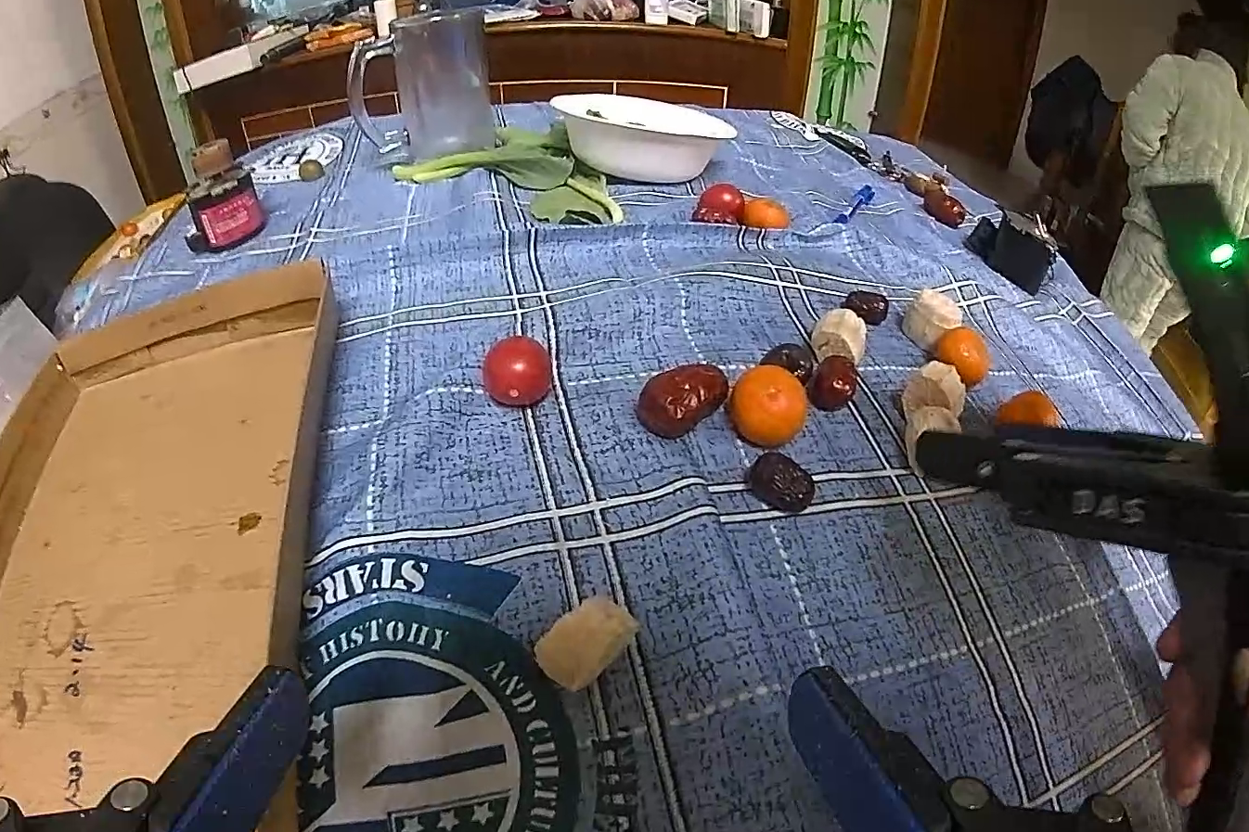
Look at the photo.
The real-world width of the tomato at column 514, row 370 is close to 29 millimetres.
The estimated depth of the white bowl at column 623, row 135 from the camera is 347 millimetres.
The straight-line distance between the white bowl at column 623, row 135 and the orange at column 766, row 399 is 260 millimetres.
